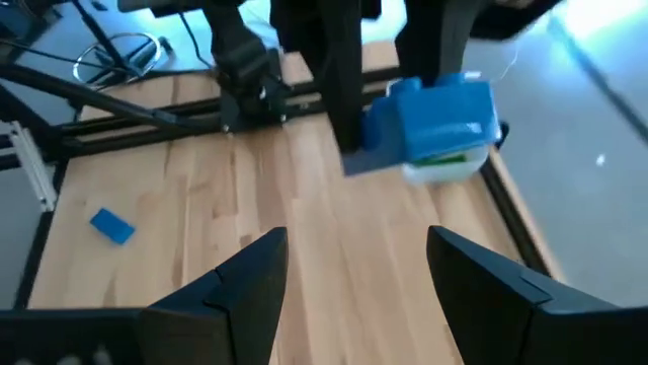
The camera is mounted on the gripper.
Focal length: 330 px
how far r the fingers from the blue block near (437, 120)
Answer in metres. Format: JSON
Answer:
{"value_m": 0.046}
